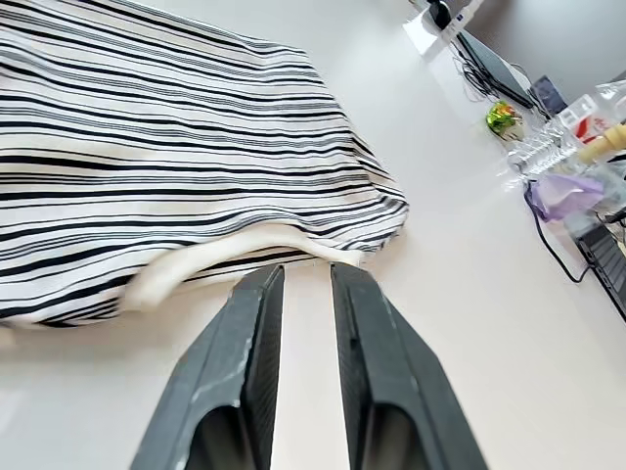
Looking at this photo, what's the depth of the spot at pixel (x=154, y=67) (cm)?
22.6
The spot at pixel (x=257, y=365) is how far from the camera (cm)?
6.1
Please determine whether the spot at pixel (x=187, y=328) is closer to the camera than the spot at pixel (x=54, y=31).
Yes
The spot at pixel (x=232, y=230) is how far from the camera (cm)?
18.6
